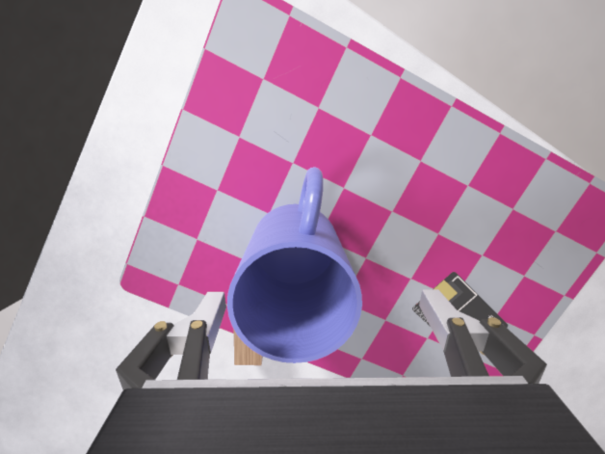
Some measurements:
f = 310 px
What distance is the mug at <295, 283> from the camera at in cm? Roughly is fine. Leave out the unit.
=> 28
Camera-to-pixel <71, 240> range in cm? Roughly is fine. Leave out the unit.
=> 27
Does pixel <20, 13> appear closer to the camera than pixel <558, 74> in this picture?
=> Yes
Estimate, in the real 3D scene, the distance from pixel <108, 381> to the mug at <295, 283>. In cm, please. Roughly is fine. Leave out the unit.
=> 22
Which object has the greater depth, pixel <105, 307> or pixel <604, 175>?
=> pixel <604, 175>
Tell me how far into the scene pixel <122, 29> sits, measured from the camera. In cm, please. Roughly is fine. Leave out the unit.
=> 72
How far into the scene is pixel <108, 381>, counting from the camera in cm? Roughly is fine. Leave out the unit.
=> 31
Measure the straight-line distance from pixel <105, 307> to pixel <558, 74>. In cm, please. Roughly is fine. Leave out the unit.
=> 137
